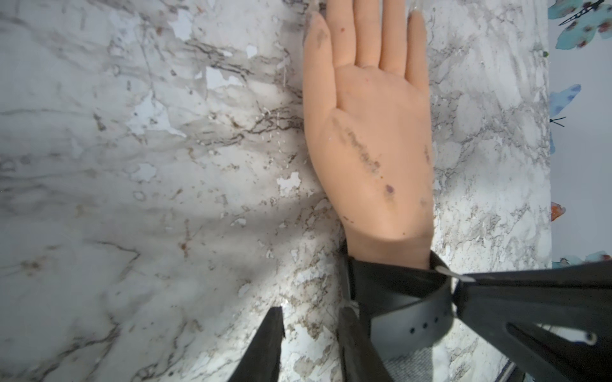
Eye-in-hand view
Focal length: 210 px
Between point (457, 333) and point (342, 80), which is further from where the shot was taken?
point (457, 333)

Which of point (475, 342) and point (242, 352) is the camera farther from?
point (475, 342)

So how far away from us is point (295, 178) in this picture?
0.127 m

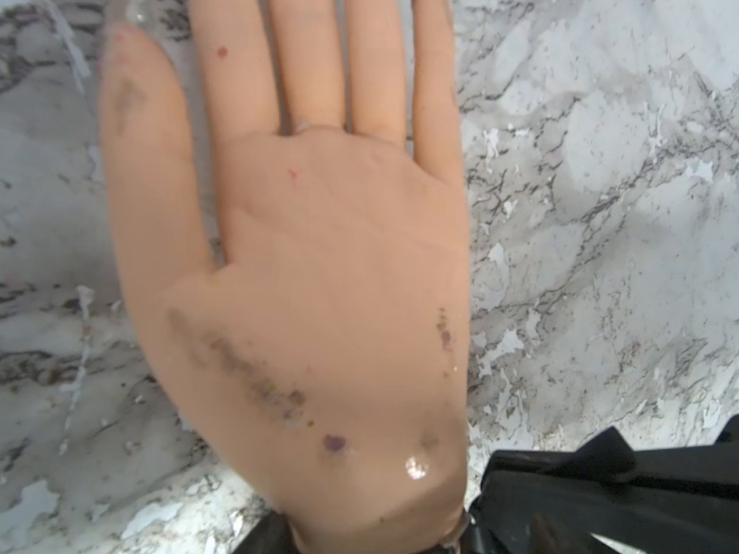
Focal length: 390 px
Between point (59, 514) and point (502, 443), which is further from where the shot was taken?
point (502, 443)

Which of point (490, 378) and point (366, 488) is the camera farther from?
point (490, 378)

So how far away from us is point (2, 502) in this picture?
0.100 m

